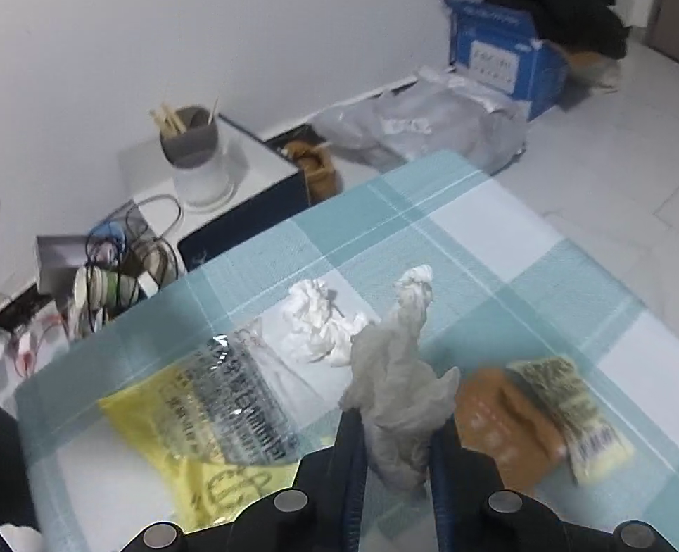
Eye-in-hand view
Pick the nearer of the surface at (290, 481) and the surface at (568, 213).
surface at (290, 481)
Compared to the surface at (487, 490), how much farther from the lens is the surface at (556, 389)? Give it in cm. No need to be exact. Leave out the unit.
11
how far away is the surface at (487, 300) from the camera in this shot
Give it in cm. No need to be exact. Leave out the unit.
24
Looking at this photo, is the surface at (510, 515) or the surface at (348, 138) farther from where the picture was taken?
surface at (348, 138)
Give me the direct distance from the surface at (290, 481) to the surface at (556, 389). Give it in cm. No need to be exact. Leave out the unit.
13
